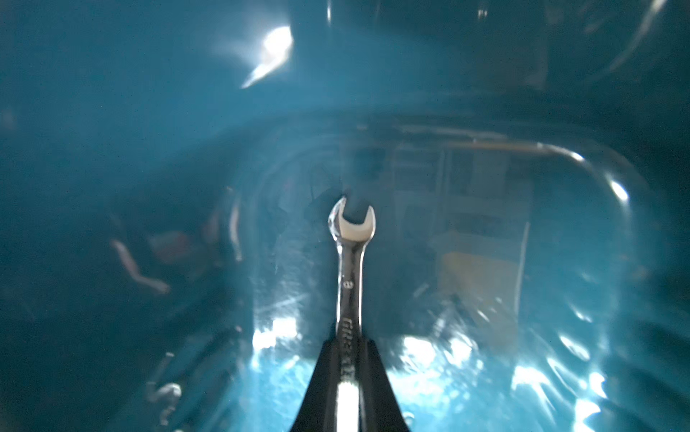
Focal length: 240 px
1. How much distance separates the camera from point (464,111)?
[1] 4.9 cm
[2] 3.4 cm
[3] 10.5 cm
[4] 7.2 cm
4
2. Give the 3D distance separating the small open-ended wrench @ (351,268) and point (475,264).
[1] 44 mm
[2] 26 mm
1
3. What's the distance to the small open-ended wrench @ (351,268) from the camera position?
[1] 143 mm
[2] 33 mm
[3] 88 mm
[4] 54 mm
3
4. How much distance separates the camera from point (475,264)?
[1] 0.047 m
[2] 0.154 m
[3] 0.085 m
3
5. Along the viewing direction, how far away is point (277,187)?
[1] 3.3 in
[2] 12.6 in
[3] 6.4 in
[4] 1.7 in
1
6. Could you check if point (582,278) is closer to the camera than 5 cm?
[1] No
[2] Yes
1
